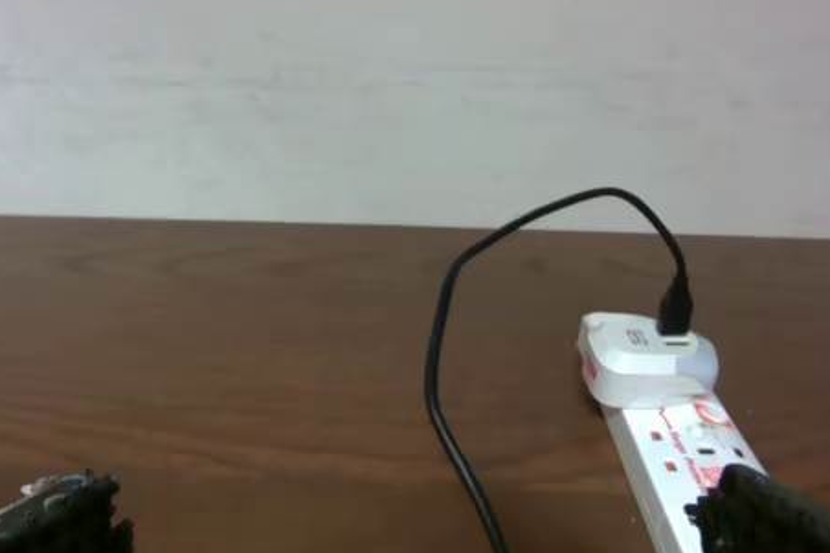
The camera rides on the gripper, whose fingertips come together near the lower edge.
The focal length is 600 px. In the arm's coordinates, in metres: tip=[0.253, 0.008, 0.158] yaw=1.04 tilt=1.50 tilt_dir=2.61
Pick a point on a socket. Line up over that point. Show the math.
Socket: pixel (678, 456)
Where the gripper would land: below the picture
Error right in the picture: about 0.142 m
Error up in the picture: about 0.165 m
Picture right, in the arm's axes = (cos(yaw), sin(yaw)) = (cos(1.04), sin(1.04)) = (0.506, 0.862)
Picture up, in the arm's axes = (-sin(yaw), cos(yaw)) = (-0.862, 0.506)
Move = error right * picture right + error up * picture up = 0.142 * (0.506, 0.862) + 0.165 * (-0.862, 0.506) = (-0.070, 0.206) m
Target = tip + move = (0.253, 0.008) + (-0.070, 0.206) = (0.183, 0.214) m
Distance to move = sqrt((-0.070)^2 + 0.206^2) = 0.218 m
Lined up before the move (within 0.02 m)? 0.218 >= 0.02, so no
